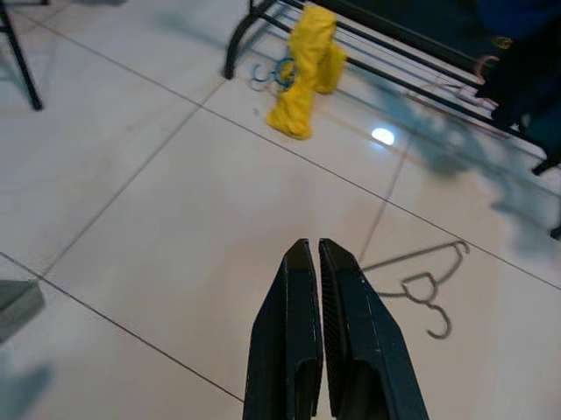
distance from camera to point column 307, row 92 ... 93 centimeters
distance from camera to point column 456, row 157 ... 99 centimeters
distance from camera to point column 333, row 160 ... 92 centimeters
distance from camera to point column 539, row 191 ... 98 centimeters
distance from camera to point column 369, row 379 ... 7 centimeters
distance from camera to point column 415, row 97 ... 107 centimeters
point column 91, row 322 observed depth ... 67 centimeters
